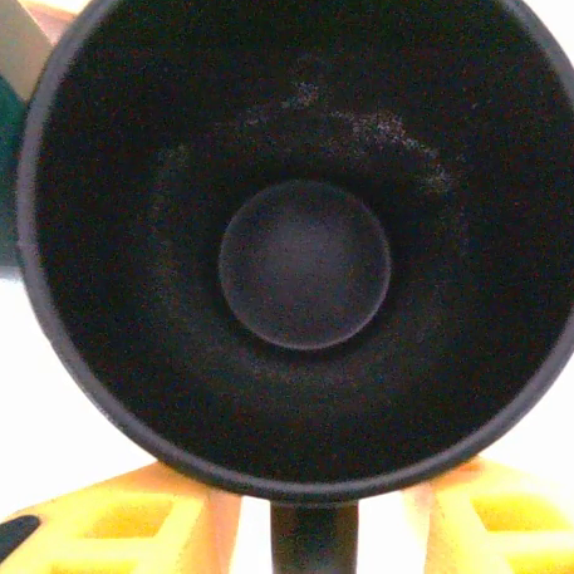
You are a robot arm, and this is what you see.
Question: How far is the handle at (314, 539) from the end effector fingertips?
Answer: 13 millimetres

